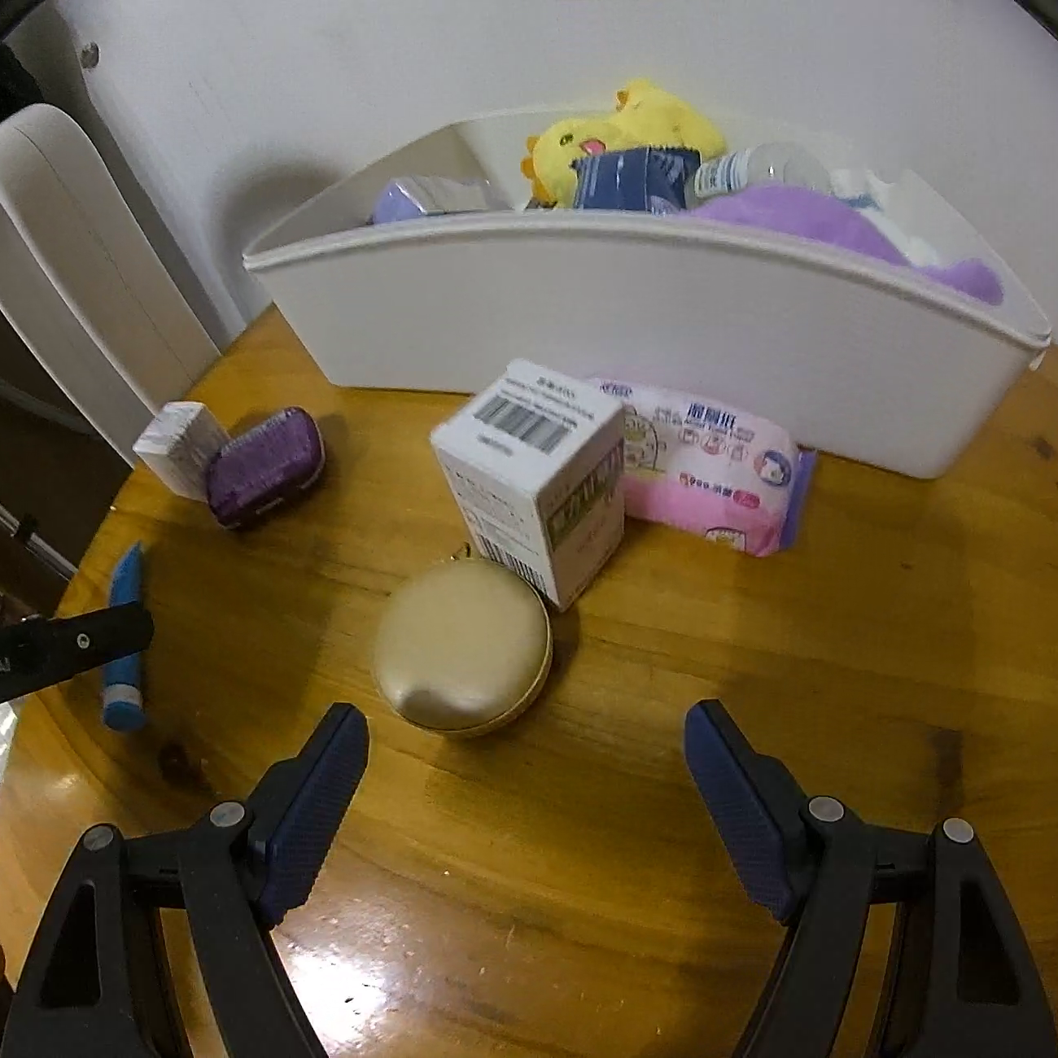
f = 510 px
the blue tube located at (124, 683) depth from viewpoint:
163 mm.
range to the gold round case located at (463, 662):
142 mm.
the white bin located at (644, 334) depth (from camera):
153 mm.
breadth of the gold round case located at (463, 662):
54 mm.
less depth (the pink wipes pack located at (718, 481) vs the yellow plush located at (620, 131)):
The pink wipes pack.
